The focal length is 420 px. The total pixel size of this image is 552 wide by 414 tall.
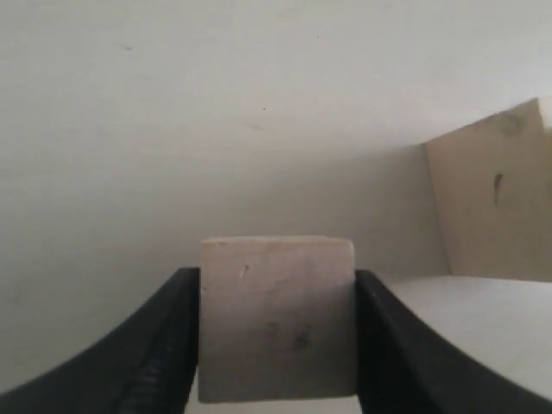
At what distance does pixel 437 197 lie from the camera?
24.6 centimetres

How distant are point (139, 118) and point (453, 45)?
0.201 metres

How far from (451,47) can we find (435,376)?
254mm

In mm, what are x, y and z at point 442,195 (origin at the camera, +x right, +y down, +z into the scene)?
(95, 4, 243)

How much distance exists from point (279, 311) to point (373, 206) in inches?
5.96

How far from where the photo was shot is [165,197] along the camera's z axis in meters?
0.213

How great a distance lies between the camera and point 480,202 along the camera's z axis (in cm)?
21.5

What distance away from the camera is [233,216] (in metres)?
0.220

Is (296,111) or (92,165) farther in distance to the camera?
(296,111)

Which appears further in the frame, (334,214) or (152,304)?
(334,214)

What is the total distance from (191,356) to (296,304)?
3.0 centimetres

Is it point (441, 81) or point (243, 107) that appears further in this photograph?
point (441, 81)

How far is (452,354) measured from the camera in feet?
0.254

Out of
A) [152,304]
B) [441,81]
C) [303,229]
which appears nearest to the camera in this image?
[152,304]

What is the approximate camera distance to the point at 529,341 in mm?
255

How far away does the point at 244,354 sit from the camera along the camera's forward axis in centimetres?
10.1

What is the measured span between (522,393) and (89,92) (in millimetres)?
210

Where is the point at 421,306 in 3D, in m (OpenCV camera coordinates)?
(0.083, 0.067, 0.240)

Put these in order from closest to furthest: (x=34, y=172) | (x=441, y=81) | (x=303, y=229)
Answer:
(x=34, y=172), (x=303, y=229), (x=441, y=81)

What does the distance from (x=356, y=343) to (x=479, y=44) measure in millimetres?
248

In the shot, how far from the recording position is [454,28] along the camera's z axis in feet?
0.913

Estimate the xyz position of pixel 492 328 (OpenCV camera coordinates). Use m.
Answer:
(0.127, 0.082, 0.250)

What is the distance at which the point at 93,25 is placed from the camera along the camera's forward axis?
0.710 feet
